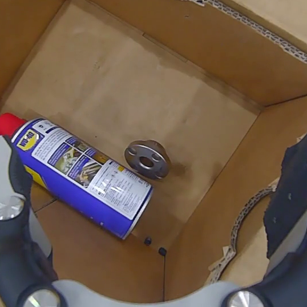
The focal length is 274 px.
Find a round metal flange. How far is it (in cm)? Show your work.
Position in the image: (146, 160)
Endpoints: (131, 142), (165, 175)
Size in pixels = √((165 - 131)² + (175 - 142)²) = 47 px
Actual size ≈ 5.6 cm
Depth = focal length × actual size / size in pixels = 274 × 5.6 / 47 = 32.6 cm
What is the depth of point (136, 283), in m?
0.240
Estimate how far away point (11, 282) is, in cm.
6.7
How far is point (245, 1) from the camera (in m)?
0.176
